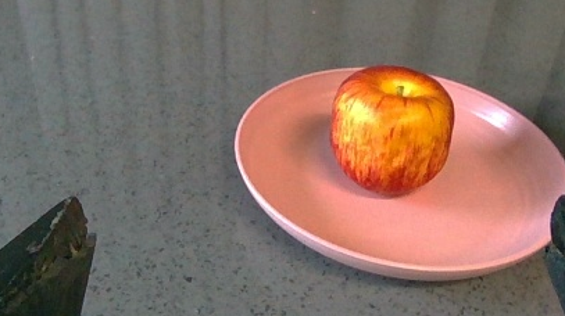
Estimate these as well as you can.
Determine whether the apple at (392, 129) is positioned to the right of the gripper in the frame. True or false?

true

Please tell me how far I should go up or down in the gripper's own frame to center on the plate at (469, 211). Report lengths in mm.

The up/down offset of the plate at (469, 211) from the tool axis, in the gripper frame, is 151 mm down.

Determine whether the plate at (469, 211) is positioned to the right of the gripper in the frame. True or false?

true

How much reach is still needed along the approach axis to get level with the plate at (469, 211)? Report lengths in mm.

About 162 mm along the axis.

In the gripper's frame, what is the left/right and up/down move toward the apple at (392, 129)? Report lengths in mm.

The gripper should go 62 mm right and 96 mm down.

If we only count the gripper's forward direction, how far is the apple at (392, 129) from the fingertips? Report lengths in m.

0.165 m forward.

